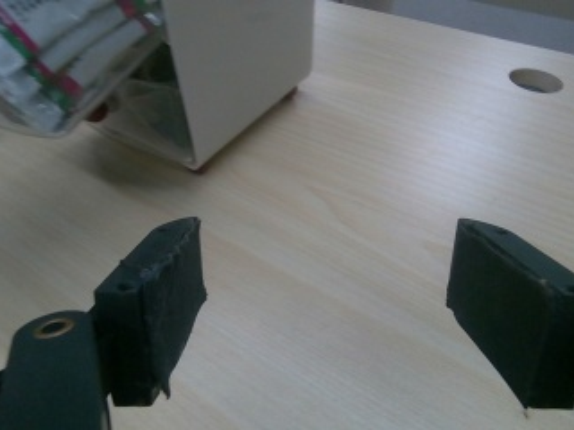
Question: Give me the depth of the box at (234, 61).
Answer: 0.249 m

Question: Compare the depth of the spot at (182, 199) and the spot at (280, 289). Which is farther?
Answer: The spot at (182, 199)

Question: How far does the camera sit from the spot at (207, 47)?
Answer: 0.222 m

Question: Is the spot at (485, 25) less than 4.3 m out from the lens?
Answer: Yes

Question: Work out how far the box at (234, 61) is from the spot at (485, 25).
Answer: 1.932 m

